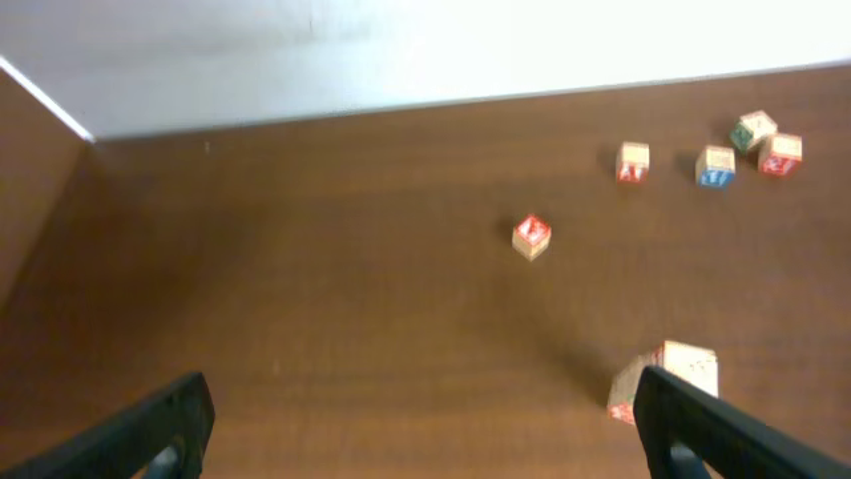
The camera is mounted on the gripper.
Which way to the block at column 529, row 238 from the tool tip, left or right?
=> Looks like right.
Distance from the jaw tips to the block at column 529, row 238 along the approach axis?
=> 35.3 cm ahead.
